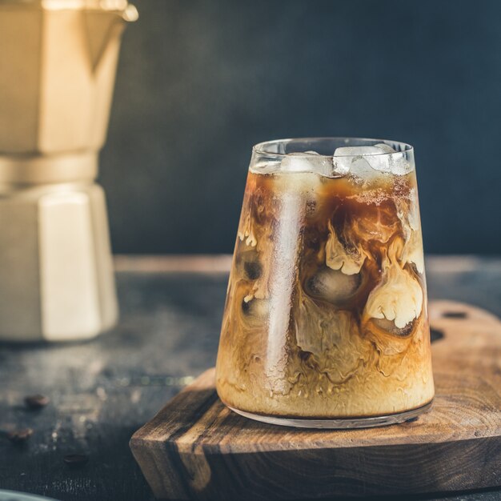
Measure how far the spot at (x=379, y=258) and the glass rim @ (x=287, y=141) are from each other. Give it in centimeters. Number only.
7.5

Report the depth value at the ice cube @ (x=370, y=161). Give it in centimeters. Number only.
51.2

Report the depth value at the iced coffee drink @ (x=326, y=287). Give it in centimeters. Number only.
51.0

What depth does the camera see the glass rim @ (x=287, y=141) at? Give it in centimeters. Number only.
55.9

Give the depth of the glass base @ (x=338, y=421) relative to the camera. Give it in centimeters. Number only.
51.3

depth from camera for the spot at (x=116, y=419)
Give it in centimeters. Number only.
62.7

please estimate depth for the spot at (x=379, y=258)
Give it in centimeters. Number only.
51.5

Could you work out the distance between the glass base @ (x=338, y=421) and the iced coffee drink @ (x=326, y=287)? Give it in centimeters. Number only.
5.2

